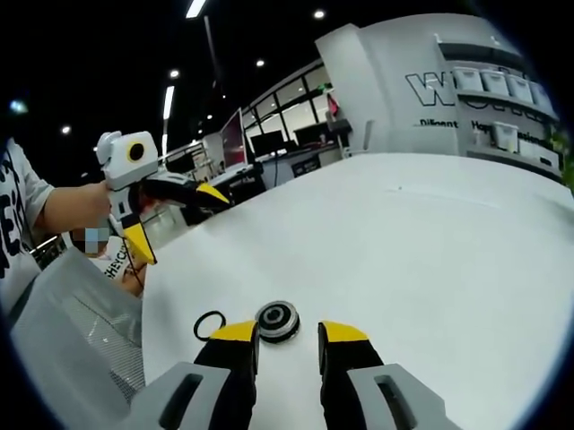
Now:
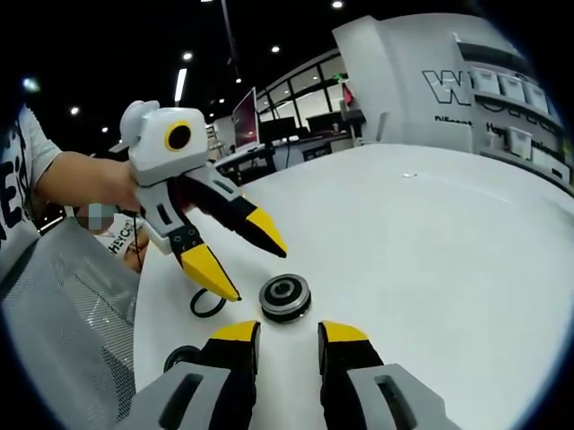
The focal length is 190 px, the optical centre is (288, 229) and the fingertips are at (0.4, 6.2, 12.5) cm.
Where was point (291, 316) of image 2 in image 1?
[283, 337]
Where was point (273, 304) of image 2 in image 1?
[267, 328]
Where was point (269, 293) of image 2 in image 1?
[262, 319]
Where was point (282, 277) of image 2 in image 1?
[273, 304]
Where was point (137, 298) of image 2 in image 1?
[142, 321]
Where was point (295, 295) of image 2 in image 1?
[285, 320]
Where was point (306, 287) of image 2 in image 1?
[294, 312]
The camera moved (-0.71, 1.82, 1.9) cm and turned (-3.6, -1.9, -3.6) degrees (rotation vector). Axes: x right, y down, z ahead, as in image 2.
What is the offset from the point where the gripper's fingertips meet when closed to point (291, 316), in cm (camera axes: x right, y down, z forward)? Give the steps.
Same point in image 1: (283, 337)
Lens distortion: too large to triangulate
Estimated depth ≈ 13.4 cm
Right of the camera ≈ 0.2 cm
Down from the camera ≈ 6.6 cm
Offset = (right, down, depth) − fingertips = (0.2, 6.6, 13.4) − (0.4, 6.2, 12.5) = (-0.2, 0.4, 0.9) cm
Would closing now pinch that exact spot? maybe
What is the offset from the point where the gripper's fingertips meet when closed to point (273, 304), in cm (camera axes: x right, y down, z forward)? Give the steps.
Same point in image 1: (267, 328)
Lens distortion: small
With the camera's turn undone = (267, 328) rotated by (3.6, 1.9, 3.6) degrees = (268, 312)
Parallax in y = 312 − 304 = 8 px, too small to triangulate
Estimated depth ≈ 13.9 cm
Right of the camera ≈ -1.1 cm
Down from the camera ≈ 5.8 cm
Offset = (right, down, depth) − fingertips = (-1.1, 5.8, 13.9) − (0.4, 6.2, 12.5) = (-1.5, -0.4, 1.4) cm
Would closing now pinch that exact spot? maybe
